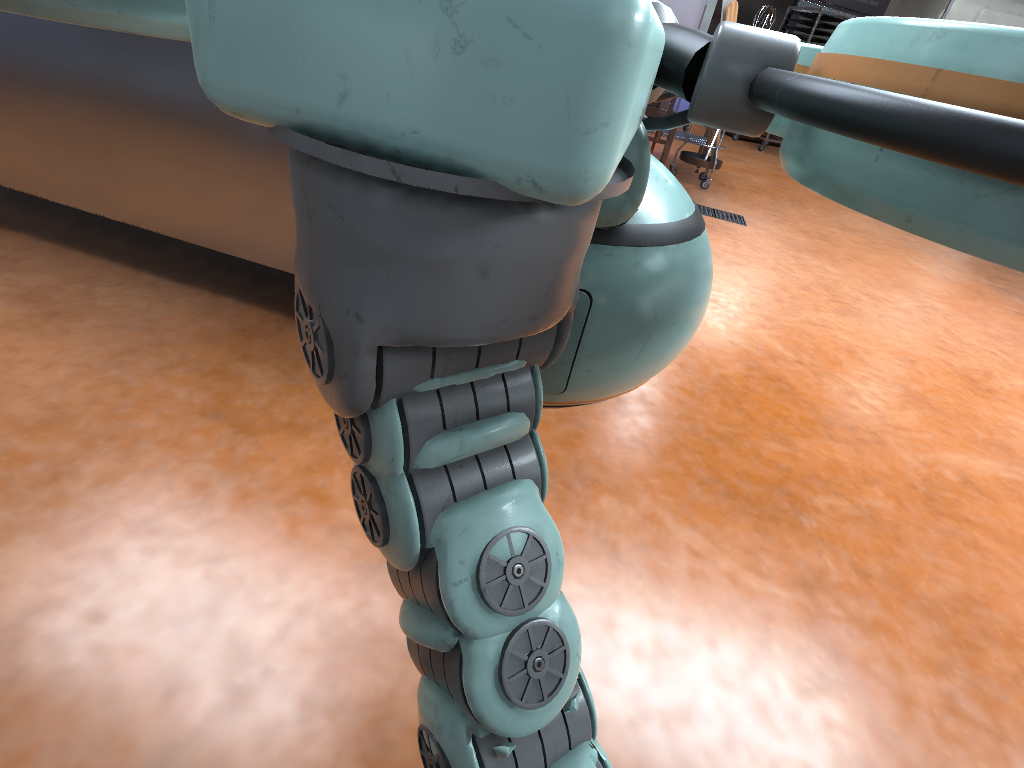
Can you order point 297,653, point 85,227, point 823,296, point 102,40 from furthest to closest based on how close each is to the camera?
point 823,296
point 85,227
point 102,40
point 297,653

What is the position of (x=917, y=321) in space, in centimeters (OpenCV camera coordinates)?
(195.2, -30.1, 247.9)

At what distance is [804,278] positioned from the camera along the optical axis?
106.48 inches

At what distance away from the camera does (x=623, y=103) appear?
0.14 metres

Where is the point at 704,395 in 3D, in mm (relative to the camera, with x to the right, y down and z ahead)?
(586, 35, 1569)

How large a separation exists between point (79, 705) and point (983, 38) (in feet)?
3.37

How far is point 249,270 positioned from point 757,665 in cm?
173.1

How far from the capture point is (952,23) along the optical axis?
0.20 metres

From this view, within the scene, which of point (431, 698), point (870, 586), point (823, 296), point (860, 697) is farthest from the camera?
point (823, 296)

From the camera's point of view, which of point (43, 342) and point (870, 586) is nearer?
point (870, 586)

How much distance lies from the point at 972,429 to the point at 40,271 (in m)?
2.90

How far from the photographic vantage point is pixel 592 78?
0.438ft

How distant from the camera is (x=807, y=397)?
65.97 inches

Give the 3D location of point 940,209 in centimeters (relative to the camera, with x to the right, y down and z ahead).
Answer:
(17.0, -6.9, 20.4)

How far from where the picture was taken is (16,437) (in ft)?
3.23

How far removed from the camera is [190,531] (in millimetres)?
892

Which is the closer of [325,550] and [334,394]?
[334,394]

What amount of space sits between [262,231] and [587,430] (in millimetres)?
996

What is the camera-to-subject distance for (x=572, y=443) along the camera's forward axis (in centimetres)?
127.1

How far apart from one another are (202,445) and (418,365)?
3.372 feet

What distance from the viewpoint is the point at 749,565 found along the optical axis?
1059 millimetres

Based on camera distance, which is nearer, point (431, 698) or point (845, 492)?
point (431, 698)

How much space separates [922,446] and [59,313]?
244.0cm
